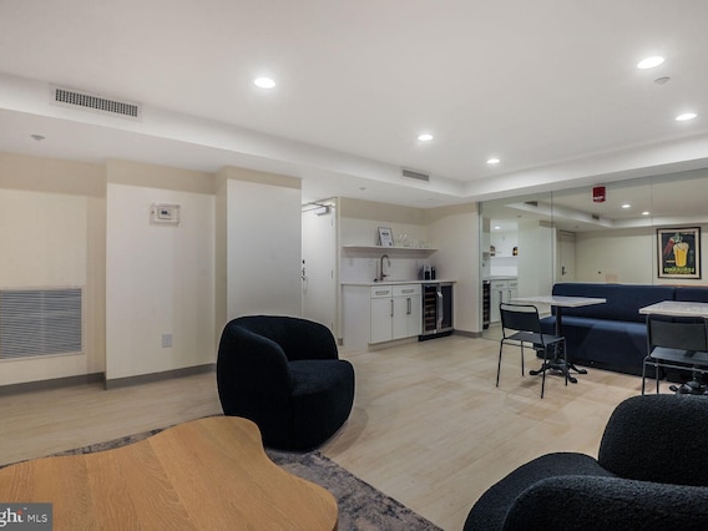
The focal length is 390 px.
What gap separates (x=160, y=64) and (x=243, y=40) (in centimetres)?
68

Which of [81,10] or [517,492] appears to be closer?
[517,492]

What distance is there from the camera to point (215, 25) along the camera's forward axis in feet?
7.26

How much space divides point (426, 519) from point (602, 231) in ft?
15.7

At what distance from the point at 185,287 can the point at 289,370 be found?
7.57 feet

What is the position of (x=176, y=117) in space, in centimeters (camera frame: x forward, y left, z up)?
(343, 154, 128)

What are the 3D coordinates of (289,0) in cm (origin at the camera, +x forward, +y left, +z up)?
(202, 33, 136)

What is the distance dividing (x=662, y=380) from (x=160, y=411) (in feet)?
16.3

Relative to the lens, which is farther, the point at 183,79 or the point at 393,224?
the point at 393,224

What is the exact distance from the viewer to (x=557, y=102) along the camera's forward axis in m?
3.17

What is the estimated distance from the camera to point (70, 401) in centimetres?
360

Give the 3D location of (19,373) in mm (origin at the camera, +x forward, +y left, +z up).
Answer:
(3852, 3218, -1038)

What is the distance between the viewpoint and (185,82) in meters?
2.88

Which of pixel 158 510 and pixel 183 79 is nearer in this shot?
pixel 158 510

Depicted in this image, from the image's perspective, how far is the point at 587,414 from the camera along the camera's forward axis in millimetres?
3172

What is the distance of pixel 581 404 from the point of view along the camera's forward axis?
3.41 meters

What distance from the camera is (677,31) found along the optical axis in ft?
7.21

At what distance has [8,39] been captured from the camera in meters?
2.36

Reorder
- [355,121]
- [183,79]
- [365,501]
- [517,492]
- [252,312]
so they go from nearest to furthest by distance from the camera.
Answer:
[517,492] → [365,501] → [183,79] → [355,121] → [252,312]

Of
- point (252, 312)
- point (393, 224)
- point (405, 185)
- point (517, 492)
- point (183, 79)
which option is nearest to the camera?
point (517, 492)

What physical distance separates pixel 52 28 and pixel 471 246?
569cm

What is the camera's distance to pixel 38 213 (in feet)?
12.9

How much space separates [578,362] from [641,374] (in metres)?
0.65
